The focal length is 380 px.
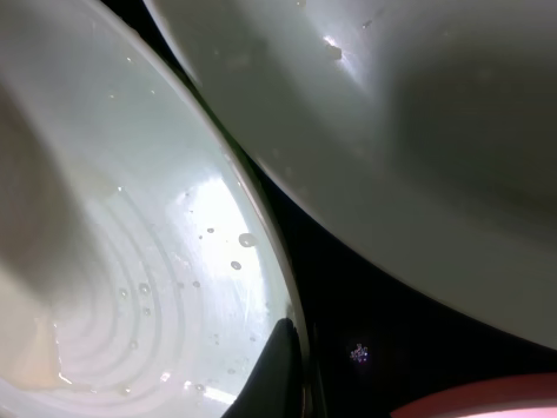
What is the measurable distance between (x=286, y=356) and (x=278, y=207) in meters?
0.03

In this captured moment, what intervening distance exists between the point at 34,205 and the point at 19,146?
0.053 ft

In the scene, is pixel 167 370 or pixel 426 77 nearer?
pixel 426 77

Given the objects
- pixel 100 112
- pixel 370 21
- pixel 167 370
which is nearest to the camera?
pixel 370 21

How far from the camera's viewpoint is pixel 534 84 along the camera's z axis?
64 mm

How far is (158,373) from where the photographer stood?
0.11 meters

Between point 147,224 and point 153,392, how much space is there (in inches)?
2.21

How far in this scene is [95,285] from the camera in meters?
0.11

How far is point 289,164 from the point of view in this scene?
0.07 m

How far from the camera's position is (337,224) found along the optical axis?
75 mm

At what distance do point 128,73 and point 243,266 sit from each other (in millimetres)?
49

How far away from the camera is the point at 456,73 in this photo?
0.07 meters

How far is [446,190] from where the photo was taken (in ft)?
0.24

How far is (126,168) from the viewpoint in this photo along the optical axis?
0.09m

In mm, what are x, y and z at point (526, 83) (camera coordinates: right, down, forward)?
(43, -22, 64)

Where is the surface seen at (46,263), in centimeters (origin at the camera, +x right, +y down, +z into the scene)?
(-6.8, 1.6, 11.4)

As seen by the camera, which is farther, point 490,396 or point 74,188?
point 74,188

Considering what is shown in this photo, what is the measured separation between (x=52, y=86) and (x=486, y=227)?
9.9 centimetres

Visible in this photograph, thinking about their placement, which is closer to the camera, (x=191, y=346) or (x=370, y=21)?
(x=370, y=21)

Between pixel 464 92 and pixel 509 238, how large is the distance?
2.9 cm

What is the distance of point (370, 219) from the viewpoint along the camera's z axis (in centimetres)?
7.5

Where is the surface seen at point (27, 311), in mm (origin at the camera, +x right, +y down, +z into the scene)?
(-79, 32, 123)

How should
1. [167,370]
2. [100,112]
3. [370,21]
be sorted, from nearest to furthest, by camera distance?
[370,21] < [100,112] < [167,370]
